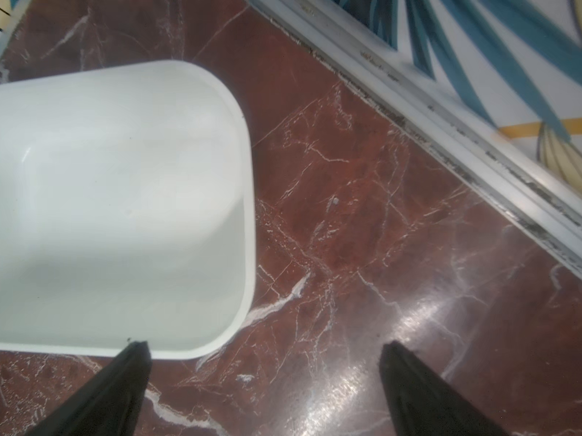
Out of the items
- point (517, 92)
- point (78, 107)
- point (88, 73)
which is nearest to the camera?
point (88, 73)

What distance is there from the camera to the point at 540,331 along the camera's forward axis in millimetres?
200

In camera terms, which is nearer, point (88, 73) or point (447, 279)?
point (88, 73)

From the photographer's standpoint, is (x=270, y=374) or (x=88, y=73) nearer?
(x=88, y=73)

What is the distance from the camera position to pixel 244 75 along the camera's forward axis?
0.197m

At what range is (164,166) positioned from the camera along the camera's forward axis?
20.3cm

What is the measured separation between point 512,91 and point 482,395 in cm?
21.2

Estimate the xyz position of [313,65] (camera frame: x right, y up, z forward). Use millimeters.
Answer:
(16, 112, 194)

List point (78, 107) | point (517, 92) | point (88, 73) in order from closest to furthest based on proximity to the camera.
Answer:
point (88, 73) < point (78, 107) < point (517, 92)

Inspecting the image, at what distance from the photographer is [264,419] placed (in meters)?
0.214

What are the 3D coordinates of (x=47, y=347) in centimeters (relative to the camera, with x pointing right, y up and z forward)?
(-16.3, -8.1, 14.7)

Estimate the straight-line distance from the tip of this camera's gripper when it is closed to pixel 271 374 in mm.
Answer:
138

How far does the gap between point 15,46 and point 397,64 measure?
36.0 cm

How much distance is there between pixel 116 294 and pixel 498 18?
33.3cm

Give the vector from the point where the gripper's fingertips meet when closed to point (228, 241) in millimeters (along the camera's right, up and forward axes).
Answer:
(-44, 31, 108)

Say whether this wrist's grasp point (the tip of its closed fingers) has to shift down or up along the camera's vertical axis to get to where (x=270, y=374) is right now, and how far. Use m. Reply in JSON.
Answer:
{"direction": "down", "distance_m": 0.075}

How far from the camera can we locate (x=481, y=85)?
0.210 m

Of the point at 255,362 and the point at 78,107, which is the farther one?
the point at 255,362

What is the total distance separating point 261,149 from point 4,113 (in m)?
0.192

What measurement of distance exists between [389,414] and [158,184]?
0.261 metres

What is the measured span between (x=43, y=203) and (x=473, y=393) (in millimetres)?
400

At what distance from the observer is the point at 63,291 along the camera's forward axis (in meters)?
0.203

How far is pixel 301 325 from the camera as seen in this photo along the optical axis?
0.208 m

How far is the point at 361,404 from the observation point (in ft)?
0.687

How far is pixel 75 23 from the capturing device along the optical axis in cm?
19.8

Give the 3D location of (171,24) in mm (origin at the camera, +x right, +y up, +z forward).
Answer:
(-102, 154, 196)

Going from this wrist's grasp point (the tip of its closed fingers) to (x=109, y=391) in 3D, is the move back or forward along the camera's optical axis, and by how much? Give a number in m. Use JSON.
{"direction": "back", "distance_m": 0.028}
